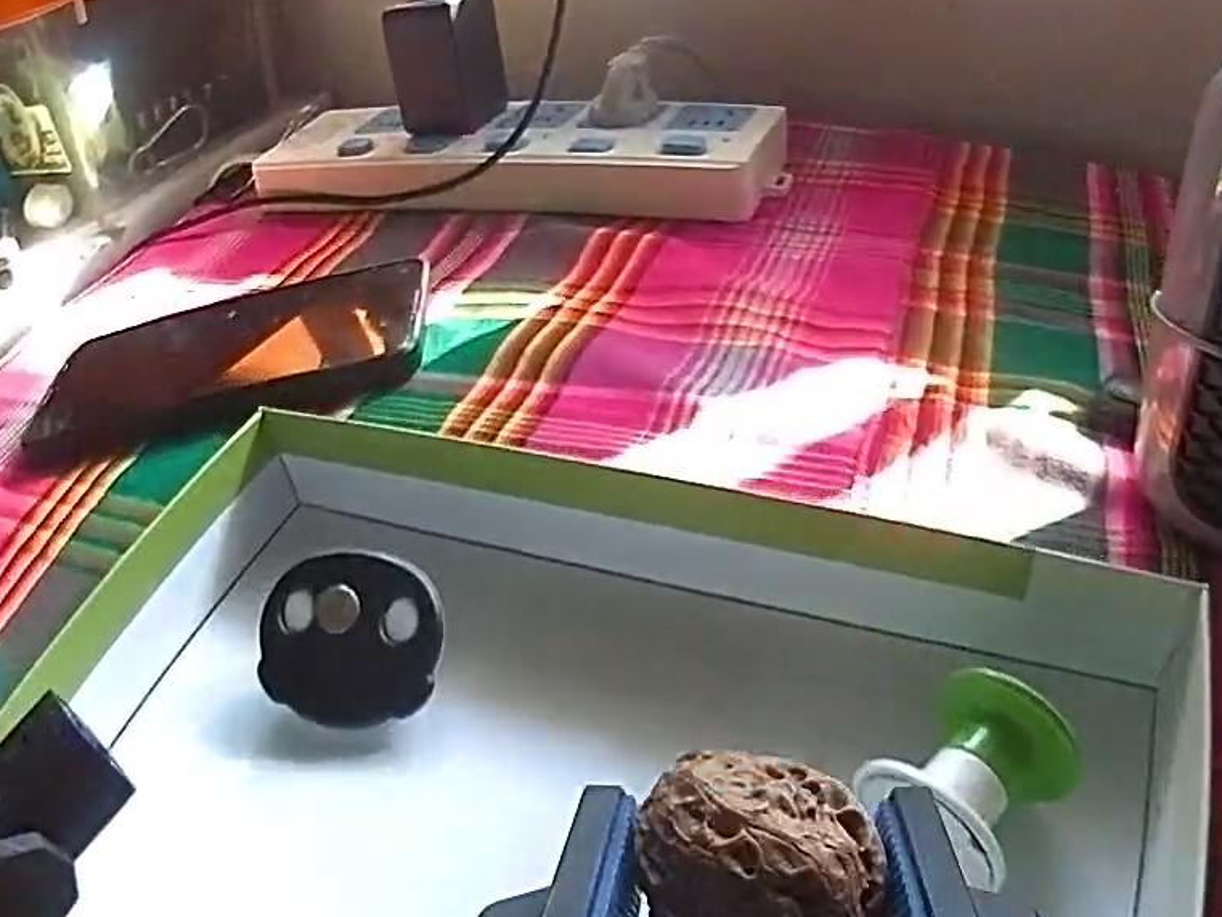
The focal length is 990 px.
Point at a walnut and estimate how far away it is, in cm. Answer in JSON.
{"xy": [766, 871], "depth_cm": 10.1}
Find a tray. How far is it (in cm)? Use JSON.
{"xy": [285, 871], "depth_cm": 19.0}
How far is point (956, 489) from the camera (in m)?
0.266
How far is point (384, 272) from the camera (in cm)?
34.9
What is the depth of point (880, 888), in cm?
10.5
